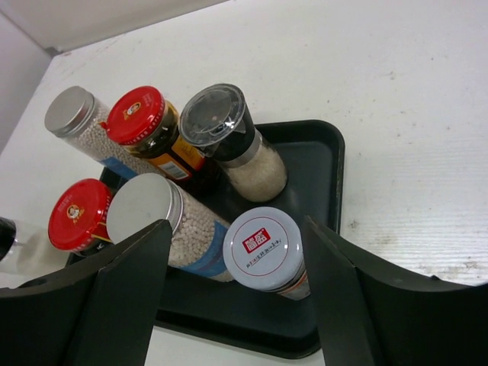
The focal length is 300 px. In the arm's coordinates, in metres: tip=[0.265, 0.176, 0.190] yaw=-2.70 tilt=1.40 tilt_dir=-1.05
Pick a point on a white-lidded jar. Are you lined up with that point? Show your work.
White-lidded jar: at (263, 249)
Where the gripper would land, going straight down: (282, 262)
Error right in the image ≈ -0.014 m
Error up in the image ≈ 0.011 m
Image right, in the arm's axes = (cos(yaw), sin(yaw)) = (cos(-2.70), sin(-2.70)) = (-0.904, -0.427)
Image up, in the arm's axes = (-sin(yaw), cos(yaw)) = (0.427, -0.904)
Move = error right × image right + error up × image up = -0.014 × (-0.904, -0.427) + 0.011 × (0.427, -0.904) = (0.017, -0.004) m
Target = tip + move = (0.265, 0.176) + (0.017, -0.004) = (0.282, 0.172) m
Distance to move = √(0.017² + (-0.004)²) = 0.017 m
Lined up (within 0.02 m)? 0.017 < 0.02, so yes
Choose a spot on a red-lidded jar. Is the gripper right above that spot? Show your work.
Red-lidded jar: at (142, 121)
Where the gripper would land, going straight down: (282, 262)
Error right in the image ≈ -0.108 m
Error up in the image ≈ 0.128 m
Image right, in the arm's axes = (cos(yaw), sin(yaw)) = (cos(-2.70), sin(-2.70)) = (-0.904, -0.427)
Image up, in the arm's axes = (-sin(yaw), cos(yaw)) = (0.427, -0.904)
Move = error right × image right + error up × image up = -0.108 × (-0.904, -0.427) + 0.128 × (0.427, -0.904) = (0.152, -0.070) m
Target = tip + move = (0.265, 0.176) + (0.152, -0.070) = (0.417, 0.106) m
Distance to move = √(0.152² + (-0.070)²) = 0.167 m
Lined up (within 0.02 m)? 0.167 ≥ 0.02, so no
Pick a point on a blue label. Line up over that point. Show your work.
Blue label: at (210, 264)
Where the gripper would land, going straight down: (282, 262)
Error right in the image ≈ -0.070 m
Error up in the image ≈ 0.011 m
Image right, in the arm's axes = (cos(yaw), sin(yaw)) = (cos(-2.70), sin(-2.70)) = (-0.904, -0.427)
Image up, in the arm's axes = (-sin(yaw), cos(yaw)) = (0.427, -0.904)
Move = error right × image right + error up × image up = -0.070 × (-0.904, -0.427) + 0.011 × (0.427, -0.904) = (0.068, 0.020) m
Target = tip + move = (0.265, 0.176) + (0.068, 0.020) = (0.333, 0.196) m
Distance to move = √(0.068² + 0.020²) = 0.071 m
Lined up to begin with (within 0.02 m)? 0.071 ≥ 0.02, so no
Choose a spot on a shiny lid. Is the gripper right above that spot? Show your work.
Shiny lid: at (69, 113)
Where the gripper would land, going straight down: (282, 262)
Error right in the image ≈ -0.194 m
Error up in the image ≈ 0.157 m
Image right, in the arm's axes = (cos(yaw), sin(yaw)) = (cos(-2.70), sin(-2.70)) = (-0.904, -0.427)
Image up, in the arm's axes = (-sin(yaw), cos(yaw)) = (0.427, -0.904)
Move = error right × image right + error up × image up = -0.194 × (-0.904, -0.427) + 0.157 × (0.427, -0.904) = (0.242, -0.059) m
Target = tip + move = (0.265, 0.176) + (0.242, -0.059) = (0.507, 0.117) m
Distance to move = √(0.242² + (-0.059)²) = 0.249 m
Lined up (within 0.02 m)? 0.249 ≥ 0.02, so no
